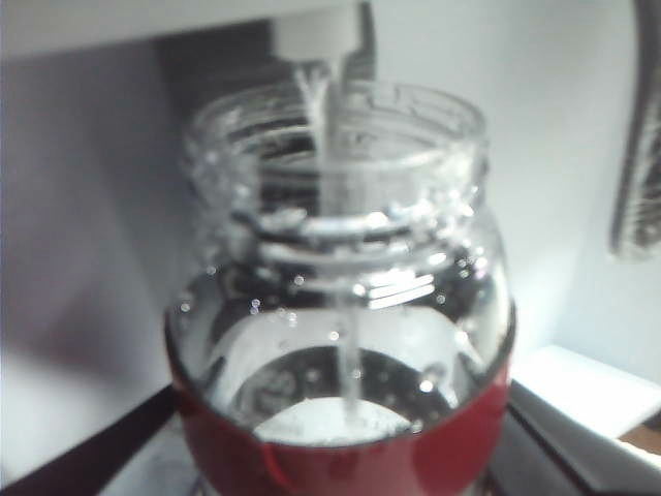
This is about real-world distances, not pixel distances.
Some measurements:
(1) What is the direct line distance between the point at 598,396 and the point at 617,351? Tell me briefly.
Solution: Close to 25 millimetres.
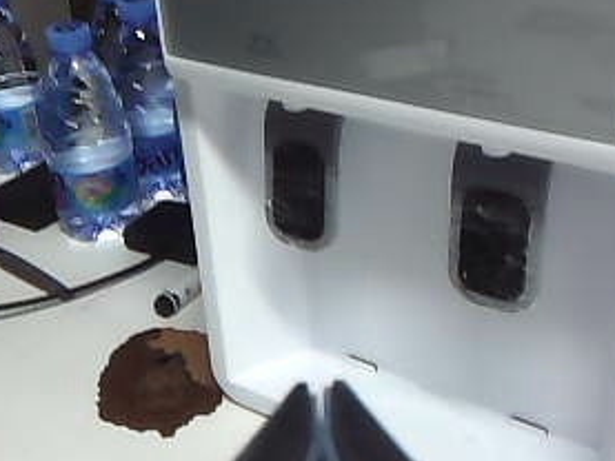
(2) What is the direct line distance between the point at 591,242 and the point at 611,105? Tell me briefly.
Solution: Close to 91 millimetres.
